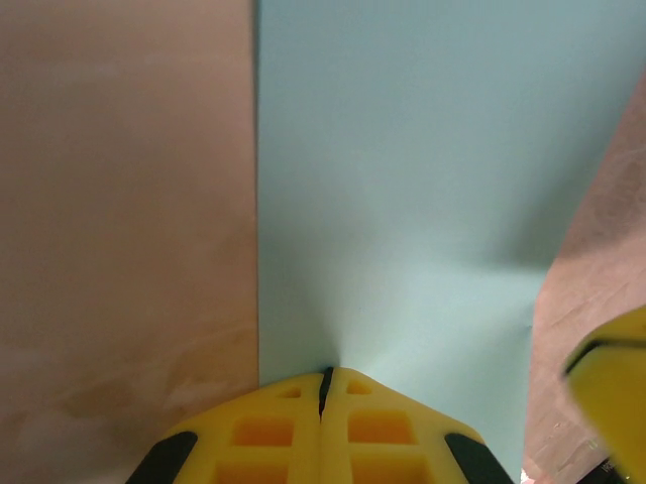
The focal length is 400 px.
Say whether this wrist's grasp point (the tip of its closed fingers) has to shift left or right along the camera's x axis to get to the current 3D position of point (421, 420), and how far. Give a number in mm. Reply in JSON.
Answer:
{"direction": "right", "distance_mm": 17}

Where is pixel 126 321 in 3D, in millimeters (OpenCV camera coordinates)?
(-26, 10, 54)

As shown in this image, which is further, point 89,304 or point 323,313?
point 323,313

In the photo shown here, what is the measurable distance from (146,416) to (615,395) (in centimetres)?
9.1

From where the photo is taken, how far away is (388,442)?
7.3cm

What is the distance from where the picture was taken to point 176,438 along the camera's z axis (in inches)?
2.44

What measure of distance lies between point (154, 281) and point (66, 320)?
0.01m

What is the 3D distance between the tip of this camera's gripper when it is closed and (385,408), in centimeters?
2.5

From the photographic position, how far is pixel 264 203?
0.06 m

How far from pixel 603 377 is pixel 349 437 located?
0.06 m

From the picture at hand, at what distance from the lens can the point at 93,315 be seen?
0.05 metres

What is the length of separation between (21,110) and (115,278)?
22 mm

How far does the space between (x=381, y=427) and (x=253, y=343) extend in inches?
1.09

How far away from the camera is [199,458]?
2.25 inches

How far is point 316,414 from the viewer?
2.74 inches

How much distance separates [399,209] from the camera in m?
0.08

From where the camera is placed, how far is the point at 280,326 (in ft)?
0.24

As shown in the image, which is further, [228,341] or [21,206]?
[228,341]

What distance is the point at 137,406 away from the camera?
0.06 metres

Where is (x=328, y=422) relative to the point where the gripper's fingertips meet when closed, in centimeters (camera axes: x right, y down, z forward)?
(0.1, -0.4, -2.7)

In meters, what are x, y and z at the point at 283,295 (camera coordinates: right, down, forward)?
(-0.006, 0.009, 0.071)

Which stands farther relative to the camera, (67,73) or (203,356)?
(203,356)

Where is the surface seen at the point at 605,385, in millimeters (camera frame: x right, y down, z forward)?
(61, 30, 83)

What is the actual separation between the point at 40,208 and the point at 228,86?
2.5 cm
